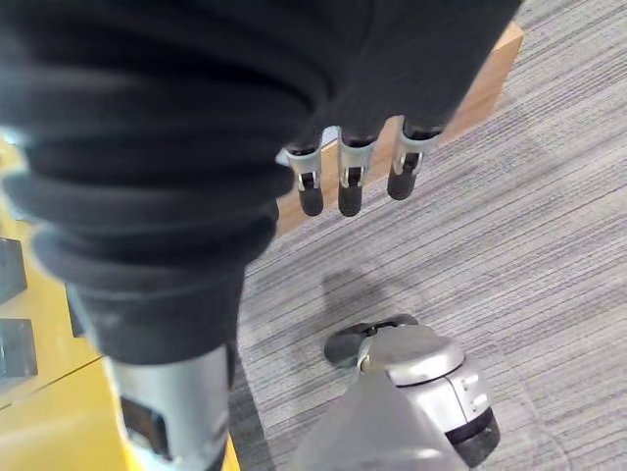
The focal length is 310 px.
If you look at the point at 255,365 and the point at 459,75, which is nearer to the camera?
the point at 459,75

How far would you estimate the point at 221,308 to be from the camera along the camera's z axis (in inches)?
2.67

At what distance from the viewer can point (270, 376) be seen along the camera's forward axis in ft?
1.987

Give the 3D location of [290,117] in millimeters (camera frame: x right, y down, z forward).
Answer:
(-2, -29, 66)

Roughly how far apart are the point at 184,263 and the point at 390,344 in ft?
0.943

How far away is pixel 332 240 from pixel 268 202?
0.539m

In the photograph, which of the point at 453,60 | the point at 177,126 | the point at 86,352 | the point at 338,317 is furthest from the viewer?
the point at 338,317

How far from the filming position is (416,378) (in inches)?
9.63

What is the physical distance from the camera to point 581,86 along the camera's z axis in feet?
1.781

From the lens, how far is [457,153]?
1.890 ft

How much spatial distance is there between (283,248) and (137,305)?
571 millimetres

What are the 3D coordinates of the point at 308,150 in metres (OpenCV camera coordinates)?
(0.005, -0.051, 0.156)

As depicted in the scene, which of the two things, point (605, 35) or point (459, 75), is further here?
point (605, 35)

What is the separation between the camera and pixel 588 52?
1.788 ft

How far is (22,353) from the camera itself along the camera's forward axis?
47.6cm

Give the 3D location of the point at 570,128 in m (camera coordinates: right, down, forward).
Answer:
(0.477, -0.217, 0.541)

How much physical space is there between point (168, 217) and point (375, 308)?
555 millimetres

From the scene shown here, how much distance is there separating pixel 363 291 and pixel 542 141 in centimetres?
41.2

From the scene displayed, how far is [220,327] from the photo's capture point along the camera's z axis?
69 millimetres

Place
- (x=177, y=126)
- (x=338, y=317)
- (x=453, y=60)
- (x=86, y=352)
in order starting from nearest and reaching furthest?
(x=177, y=126) < (x=453, y=60) < (x=86, y=352) < (x=338, y=317)

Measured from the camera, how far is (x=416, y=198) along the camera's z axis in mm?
585

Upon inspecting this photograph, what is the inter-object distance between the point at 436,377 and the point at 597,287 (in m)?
0.460
